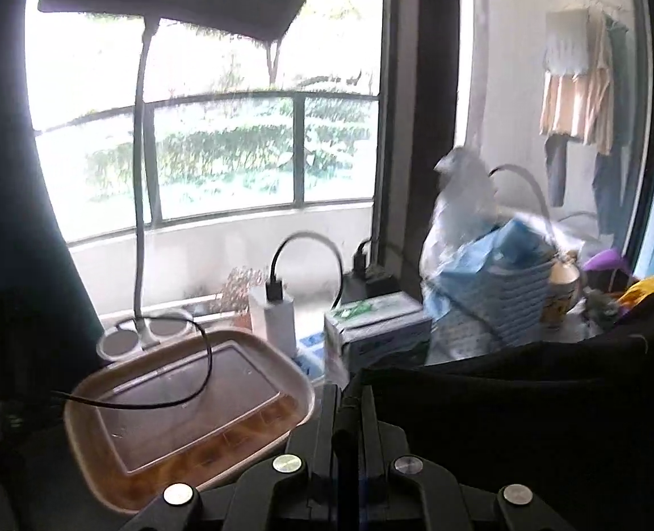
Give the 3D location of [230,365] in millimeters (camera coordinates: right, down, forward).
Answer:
(-67, 66, 225)

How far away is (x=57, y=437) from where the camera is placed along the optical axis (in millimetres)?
160

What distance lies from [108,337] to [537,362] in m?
0.304

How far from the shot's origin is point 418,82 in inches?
13.17

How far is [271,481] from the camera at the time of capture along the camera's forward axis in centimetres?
6.4

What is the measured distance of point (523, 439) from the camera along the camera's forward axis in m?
0.131

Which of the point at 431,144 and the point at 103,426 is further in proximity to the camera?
the point at 431,144

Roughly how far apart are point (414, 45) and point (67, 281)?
1.287ft

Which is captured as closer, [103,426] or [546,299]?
[103,426]

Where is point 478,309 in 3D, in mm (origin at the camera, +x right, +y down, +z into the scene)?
(130, 36, 279)

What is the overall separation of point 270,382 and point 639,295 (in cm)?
48.8

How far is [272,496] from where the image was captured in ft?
0.194

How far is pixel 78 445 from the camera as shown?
143 mm

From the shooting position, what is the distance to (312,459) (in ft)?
0.244

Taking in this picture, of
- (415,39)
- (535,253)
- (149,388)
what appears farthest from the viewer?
(415,39)

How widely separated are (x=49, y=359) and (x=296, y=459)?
0.743 ft

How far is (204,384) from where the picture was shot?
204 mm

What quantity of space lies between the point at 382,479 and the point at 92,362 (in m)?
0.254

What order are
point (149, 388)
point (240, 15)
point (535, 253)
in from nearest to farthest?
1. point (240, 15)
2. point (149, 388)
3. point (535, 253)

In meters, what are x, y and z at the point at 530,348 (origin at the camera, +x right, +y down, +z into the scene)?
(0.111, 0.043, 0.163)

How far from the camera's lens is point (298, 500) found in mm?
63

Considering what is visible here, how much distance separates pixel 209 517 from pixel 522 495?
67 mm

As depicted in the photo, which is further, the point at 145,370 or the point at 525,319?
the point at 525,319
